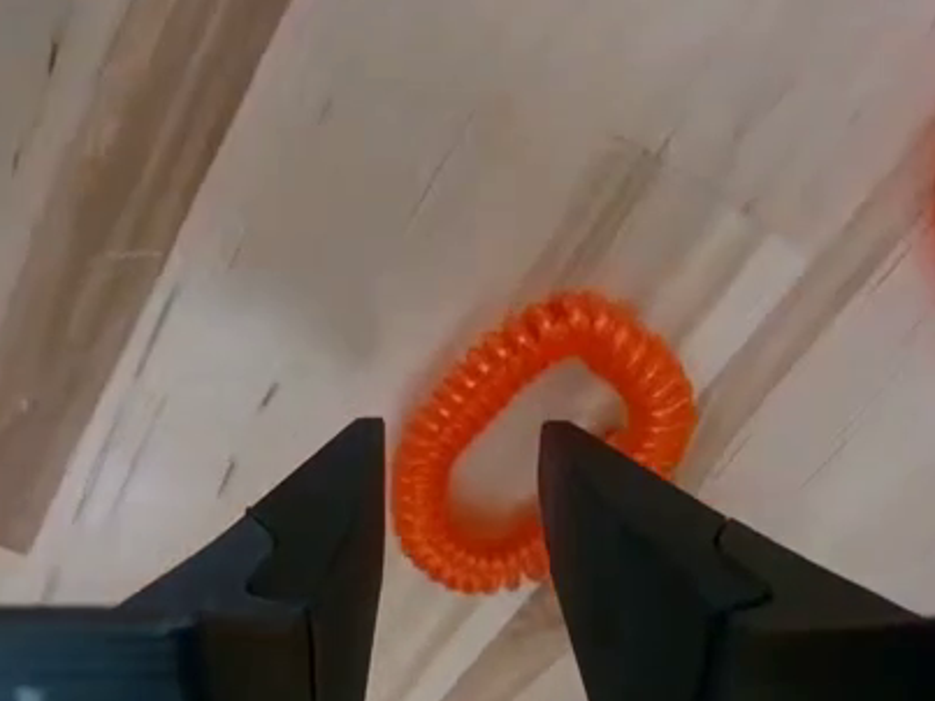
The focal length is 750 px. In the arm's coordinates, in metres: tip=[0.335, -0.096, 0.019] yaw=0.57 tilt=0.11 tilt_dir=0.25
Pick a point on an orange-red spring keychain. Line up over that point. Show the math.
Orange-red spring keychain: at (578, 326)
Spot straight below the gripper: (460, 416)
Offset right in the picture ≈ 0.018 m
Offset up in the picture ≈ 0.016 m
Picture right, in the arm's axes = (cos(yaw), sin(yaw)) = (cos(0.57), sin(0.57)) = (0.842, 0.540)
Picture up, in the arm's axes = (-sin(yaw), cos(yaw)) = (-0.540, 0.842)
Move = offset right × picture right + offset up × picture up = 0.018 × (0.842, 0.540) + 0.016 × (-0.540, 0.842) = (0.007, 0.023) m
New position = tip + move = (0.335, -0.096) + (0.007, 0.023) = (0.342, -0.073) m
Distance to move = √(0.007² + 0.023²) = 0.024 m
Lined up already (within 0.02 m)? 0.024 ≥ 0.02, so no
